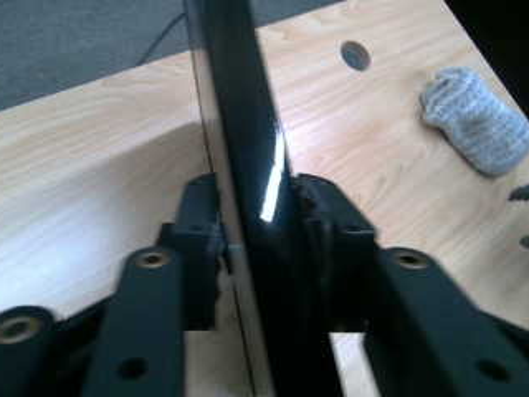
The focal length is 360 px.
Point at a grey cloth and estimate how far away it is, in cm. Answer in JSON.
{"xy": [490, 134], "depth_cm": 46.5}
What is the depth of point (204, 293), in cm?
8.0
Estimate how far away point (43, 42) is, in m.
1.047
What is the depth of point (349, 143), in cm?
45.1
